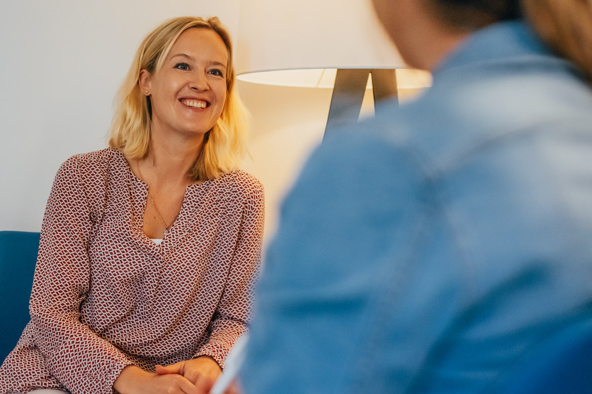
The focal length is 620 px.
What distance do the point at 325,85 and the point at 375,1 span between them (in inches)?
50.1

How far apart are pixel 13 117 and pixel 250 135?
0.70 m

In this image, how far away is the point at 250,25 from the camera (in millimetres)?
1481

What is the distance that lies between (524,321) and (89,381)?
3.74 ft

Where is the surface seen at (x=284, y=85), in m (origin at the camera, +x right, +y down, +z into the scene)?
(-0.04, -0.35, 1.98)

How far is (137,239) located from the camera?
4.91ft

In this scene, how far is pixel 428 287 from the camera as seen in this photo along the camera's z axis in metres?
0.40

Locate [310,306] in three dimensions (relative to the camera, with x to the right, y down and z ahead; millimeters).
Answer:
(10, 75, 428)

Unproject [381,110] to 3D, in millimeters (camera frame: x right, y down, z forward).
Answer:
(69, -69, 502)

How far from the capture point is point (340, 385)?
0.41m

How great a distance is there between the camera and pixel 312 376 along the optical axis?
424 mm

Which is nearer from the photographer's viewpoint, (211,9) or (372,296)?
(372,296)

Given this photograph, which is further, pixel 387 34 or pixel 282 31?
pixel 282 31

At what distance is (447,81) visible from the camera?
19.7 inches

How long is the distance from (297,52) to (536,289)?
105 cm

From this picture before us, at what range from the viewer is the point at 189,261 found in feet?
4.98

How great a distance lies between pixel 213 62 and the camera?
1.69 m

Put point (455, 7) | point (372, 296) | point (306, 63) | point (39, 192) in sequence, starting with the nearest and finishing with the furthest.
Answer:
point (372, 296) < point (455, 7) < point (306, 63) < point (39, 192)

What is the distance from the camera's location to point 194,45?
5.50 feet

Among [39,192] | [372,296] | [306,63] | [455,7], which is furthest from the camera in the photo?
[39,192]

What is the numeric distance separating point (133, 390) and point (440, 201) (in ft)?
3.52

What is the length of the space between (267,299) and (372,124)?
147 millimetres

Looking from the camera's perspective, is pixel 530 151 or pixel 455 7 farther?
pixel 455 7
